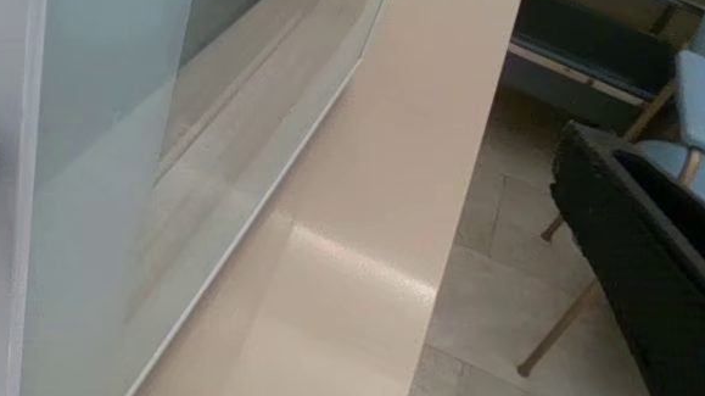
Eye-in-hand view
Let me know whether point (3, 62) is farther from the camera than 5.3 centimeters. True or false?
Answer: true
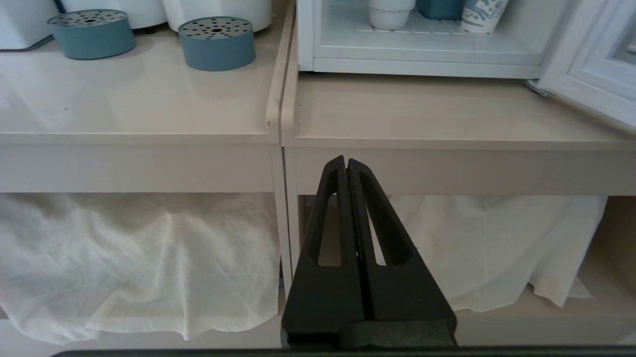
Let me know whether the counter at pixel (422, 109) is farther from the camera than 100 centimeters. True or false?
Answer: false
